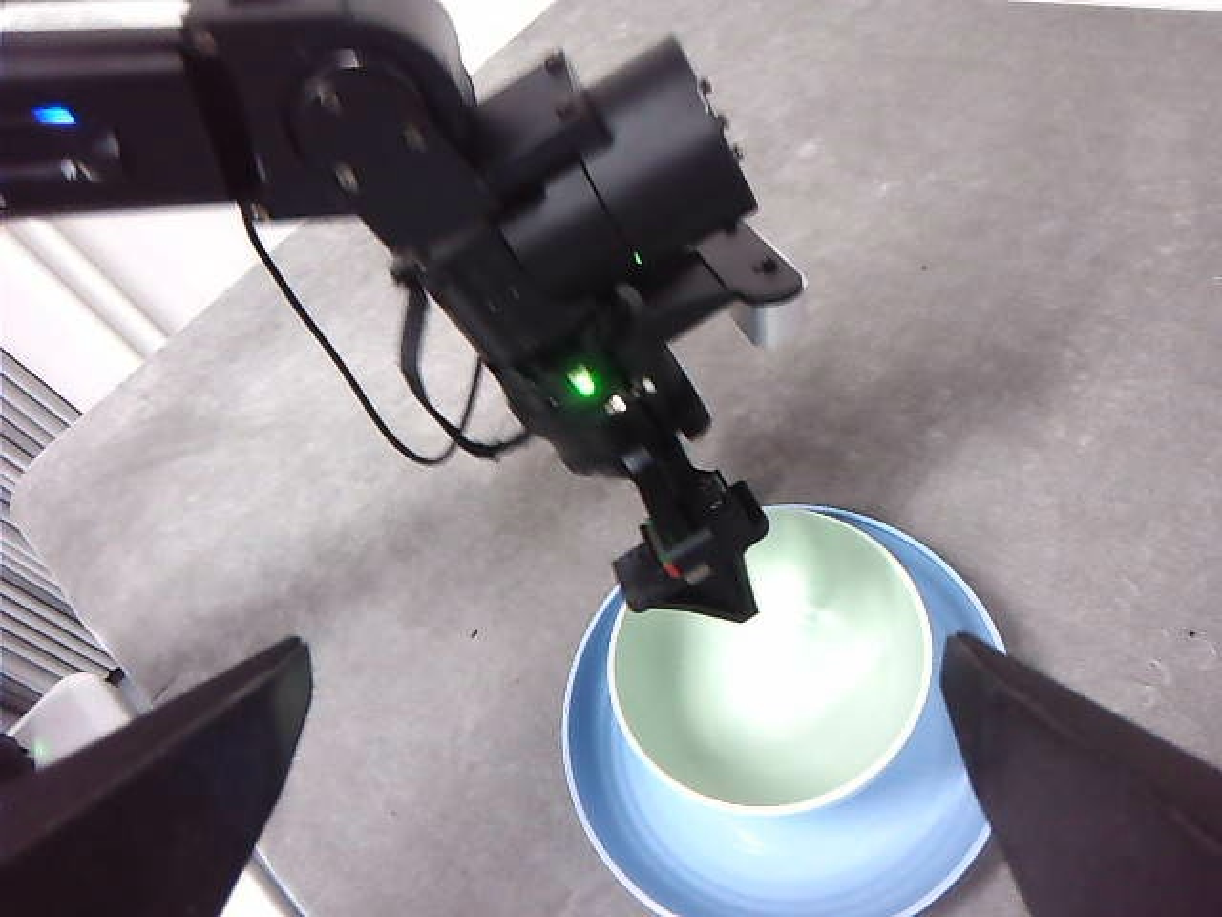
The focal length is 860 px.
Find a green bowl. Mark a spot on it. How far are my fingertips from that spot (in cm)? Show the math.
Where the fingertips would meet: pixel (633, 663), depth ≈ 12.3 cm
Green bowl: pixel (778, 711), depth ≈ 39.3 cm
Ahead = object depth - fingertip depth = 39.3 - 12.3 = 27.0 cm
Right of the fingertips ≈ 6.8 cm
Down from the fingertips ≈ 8.7 cm
Straight-line distance = √(ahead² + right² + down²) = √(27.0² + 6.8² + 8.7²) = 29.2 cm
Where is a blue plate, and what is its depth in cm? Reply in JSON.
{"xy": [875, 854], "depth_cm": 34.8}
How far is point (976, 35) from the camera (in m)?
0.640
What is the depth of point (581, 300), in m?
0.263
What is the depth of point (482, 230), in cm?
24.4
